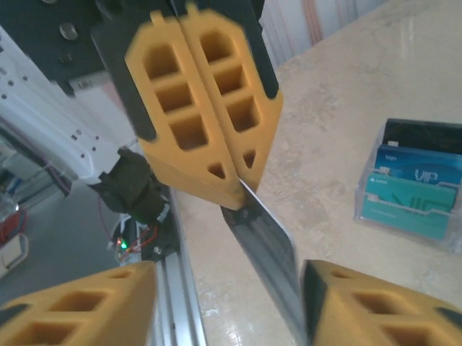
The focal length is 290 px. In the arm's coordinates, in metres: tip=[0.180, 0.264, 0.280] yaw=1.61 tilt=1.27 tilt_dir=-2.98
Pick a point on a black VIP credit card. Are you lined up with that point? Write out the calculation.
Black VIP credit card: at (434, 136)
Where the gripper would land, going straight down: below the picture
Gap right in the picture ≈ 0.172 m
Gap up in the picture ≈ 0.215 m
Picture right, in the arm's axes = (cos(yaw), sin(yaw)) = (cos(1.61), sin(1.61)) = (-0.039, 0.999)
Picture up, in the arm's axes = (-sin(yaw), cos(yaw)) = (-0.999, -0.039)
Move = gap right × picture right + gap up × picture up = 0.172 × (-0.039, 0.999) + 0.215 × (-0.999, -0.039) = (-0.221, 0.163) m
Goal = tip + move = (0.180, 0.264) + (-0.221, 0.163) = (-0.041, 0.427) m
Distance to move = √((-0.221)² + 0.163²) = 0.275 m
Lined up (within 0.02 m)? 0.275 ≥ 0.02, so no
